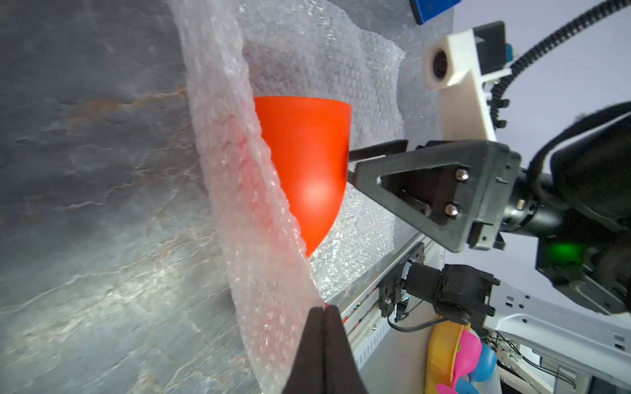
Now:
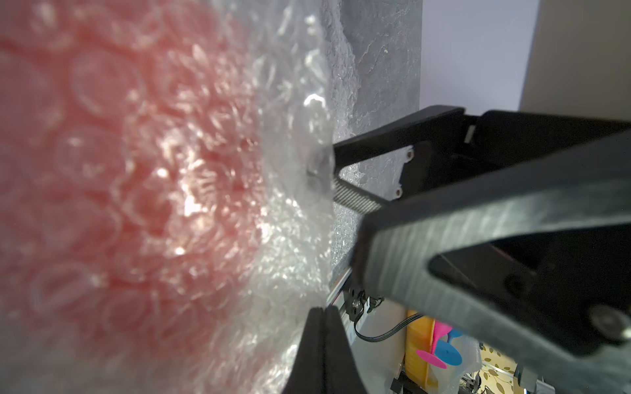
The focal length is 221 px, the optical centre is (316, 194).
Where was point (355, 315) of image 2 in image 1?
[386, 312]
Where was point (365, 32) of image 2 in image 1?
[409, 108]
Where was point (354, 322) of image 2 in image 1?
[386, 318]
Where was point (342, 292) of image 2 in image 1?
[377, 290]
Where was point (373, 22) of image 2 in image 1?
[414, 102]
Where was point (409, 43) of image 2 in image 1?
[438, 114]
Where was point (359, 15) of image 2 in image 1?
[406, 98]
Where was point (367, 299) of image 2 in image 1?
[394, 308]
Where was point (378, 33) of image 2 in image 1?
[417, 108]
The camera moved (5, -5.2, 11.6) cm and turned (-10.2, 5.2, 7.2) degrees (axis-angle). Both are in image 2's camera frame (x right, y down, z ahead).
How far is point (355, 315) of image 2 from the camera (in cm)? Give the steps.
Match in image 1: (386, 312)
Lens distortion: small, but non-square pixels can throw off triangulation
Estimated depth: about 33.3 cm
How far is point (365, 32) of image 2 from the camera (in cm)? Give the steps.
Match in image 1: (409, 108)
Lens distortion: small, but non-square pixels can throw off triangulation
Estimated depth: about 26.3 cm
